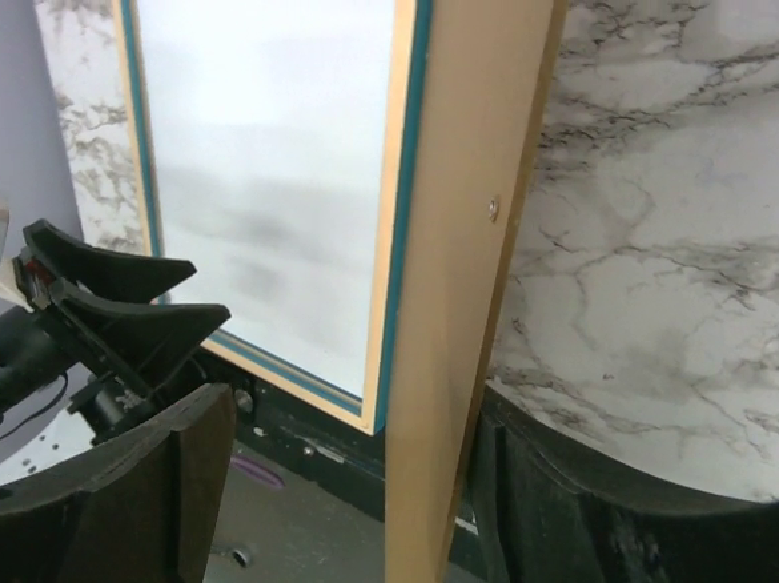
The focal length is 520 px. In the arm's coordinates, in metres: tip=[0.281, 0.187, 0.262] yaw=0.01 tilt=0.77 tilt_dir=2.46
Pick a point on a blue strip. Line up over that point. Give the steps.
Blue strip: pixel (409, 119)
Spot straight below the gripper: (587, 226)
Error right in the image ≈ -0.126 m
Error up in the image ≈ 0.061 m
Image right, in the arm's axes = (cos(yaw), sin(yaw)) = (cos(0.01), sin(0.01)) = (1.000, 0.010)
Image up, in the arm's axes = (-sin(yaw), cos(yaw)) = (-0.010, 1.000)
Move = error right × image right + error up × image up = -0.126 × (1.000, 0.010) + 0.061 × (-0.010, 1.000) = (-0.127, 0.060) m
Goal = tip + move = (0.281, 0.187) + (-0.127, 0.060) = (0.154, 0.247) m
Length of the move = √((-0.127)² + 0.060²) = 0.140 m
Lined up before moving (within 0.02 m)? 0.140 ≥ 0.02, so no
